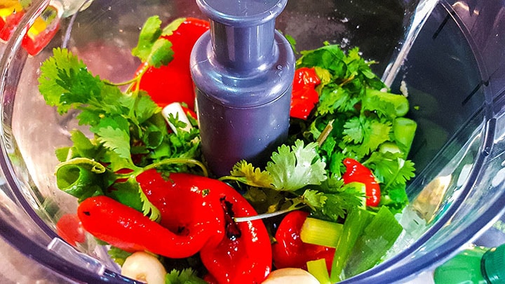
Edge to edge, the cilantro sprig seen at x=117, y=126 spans 6 centimeters.
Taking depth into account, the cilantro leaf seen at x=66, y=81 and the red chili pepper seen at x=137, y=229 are 7 centimeters apart.
